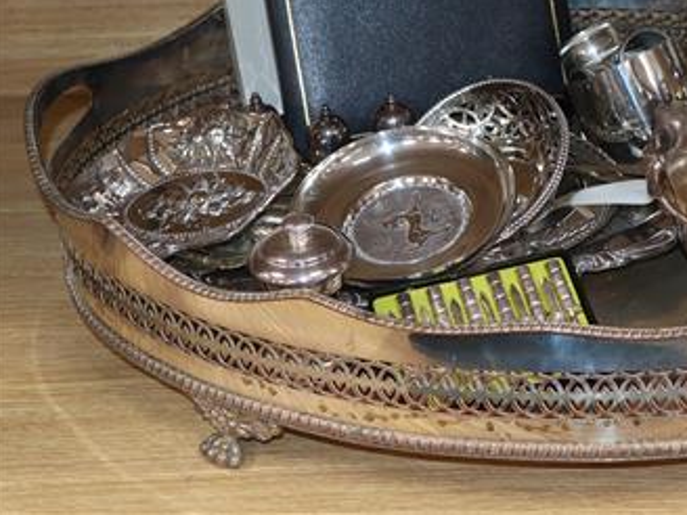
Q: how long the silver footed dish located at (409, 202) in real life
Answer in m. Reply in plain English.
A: About 0.13 m.
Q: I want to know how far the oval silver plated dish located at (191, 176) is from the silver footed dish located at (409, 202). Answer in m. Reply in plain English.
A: Around 0.13 m, point to point.
